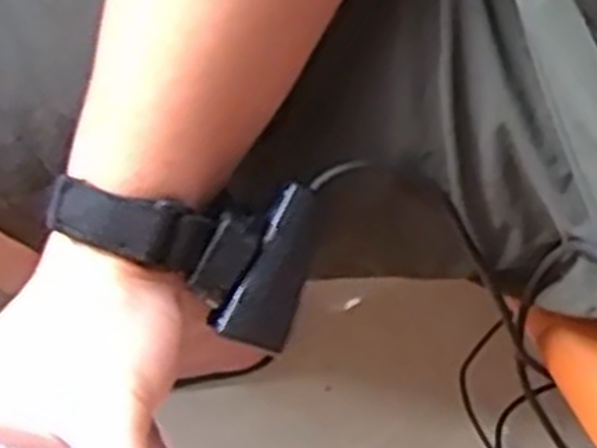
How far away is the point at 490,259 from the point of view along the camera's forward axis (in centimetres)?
48.1

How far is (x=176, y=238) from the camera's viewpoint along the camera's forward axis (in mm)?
407

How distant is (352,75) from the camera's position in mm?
433

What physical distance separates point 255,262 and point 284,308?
28 mm

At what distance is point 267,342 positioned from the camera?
430mm

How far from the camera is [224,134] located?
405 millimetres

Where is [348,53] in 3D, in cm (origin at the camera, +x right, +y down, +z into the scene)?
(2.2, -7.0, 42.9)

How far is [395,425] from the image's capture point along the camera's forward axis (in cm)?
146.2

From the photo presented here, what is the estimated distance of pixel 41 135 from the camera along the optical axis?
46.3 centimetres

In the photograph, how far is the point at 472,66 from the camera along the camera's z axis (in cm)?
41.5

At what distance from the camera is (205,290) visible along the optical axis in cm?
41.8

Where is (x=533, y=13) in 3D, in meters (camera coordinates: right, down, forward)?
(0.086, -0.077, 0.368)

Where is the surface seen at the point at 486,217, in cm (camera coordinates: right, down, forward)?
(8.6, -0.3, 45.7)
